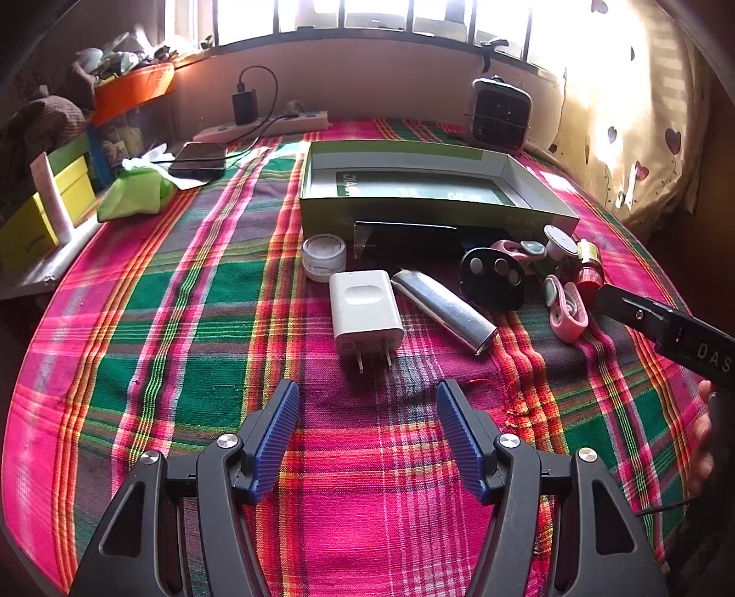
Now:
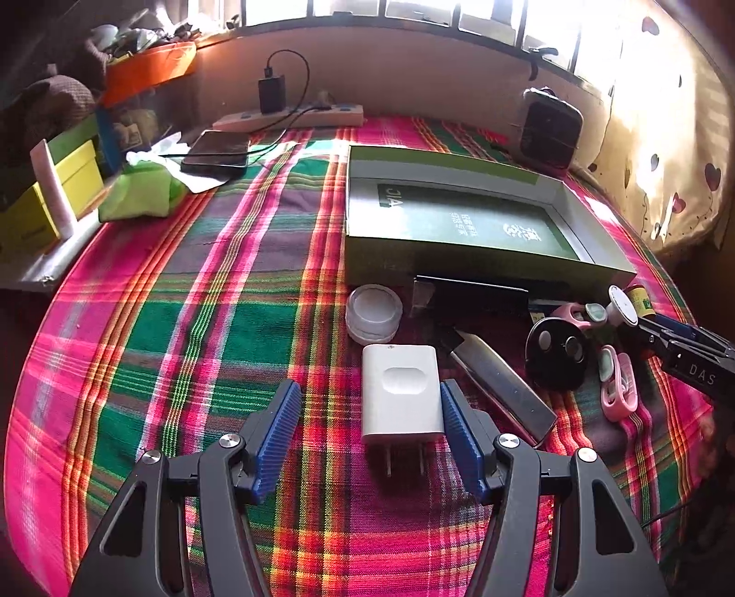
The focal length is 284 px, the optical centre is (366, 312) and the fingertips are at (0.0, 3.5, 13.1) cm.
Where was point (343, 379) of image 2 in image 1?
[301, 306]
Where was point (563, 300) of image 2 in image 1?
[499, 239]
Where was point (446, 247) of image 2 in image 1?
[383, 201]
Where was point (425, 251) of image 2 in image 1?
[364, 206]
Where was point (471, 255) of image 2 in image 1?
[409, 208]
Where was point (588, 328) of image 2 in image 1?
[526, 260]
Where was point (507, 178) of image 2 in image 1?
[456, 157]
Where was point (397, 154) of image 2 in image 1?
[352, 145]
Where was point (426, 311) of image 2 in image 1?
[366, 250]
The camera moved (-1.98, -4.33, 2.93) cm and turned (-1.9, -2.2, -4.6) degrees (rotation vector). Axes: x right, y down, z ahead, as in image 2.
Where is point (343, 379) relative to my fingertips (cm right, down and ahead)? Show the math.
In image 1: (301, 306)
Lens distortion: small
With the camera's turn undone = (301, 306) rotated by (1.9, 2.2, 4.6) degrees = (313, 292)
Parallax in y = 292 - 379 = -87 px
Pixels from centre = 292 - 312 = -20 px
Depth = (focal length · move down - pixels from centre · move ahead) / parallax = (284 · (-4.33) - (-20) · 2.93) / (-87) = (-1229.72 - (-58.6)) / (-87) = -1171.12 / (-87) = 13.5 cm
Right of the camera = (x - centre x) · depth / focal length = (343 - 366) · 13.5 / 284 = -1.1 cm
Down from the camera = (y - centre y) · depth / focal length = (379 - 312) · 13.5 / 284 = 3.2 cm
Offset = (right, down, depth) - fingertips = (-1.1, 3.2, 13.5) - (0.0, 3.5, 13.1) = (-1.1, -0.3, 0.4) cm
Between the fingers? yes
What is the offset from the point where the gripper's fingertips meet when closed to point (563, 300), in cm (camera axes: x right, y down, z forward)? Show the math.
In image 1: (499, 239)
Lens distortion: too large to triangulate
Depth ≈ 15.7 cm
Right of the camera ≈ 13.2 cm
Down from the camera ≈ -0.8 cm
Offset = (right, down, depth) - fingertips = (13.2, -0.8, 15.7) - (0.0, 3.5, 13.1) = (13.2, -4.3, 2.6) cm
Between the fingers? no
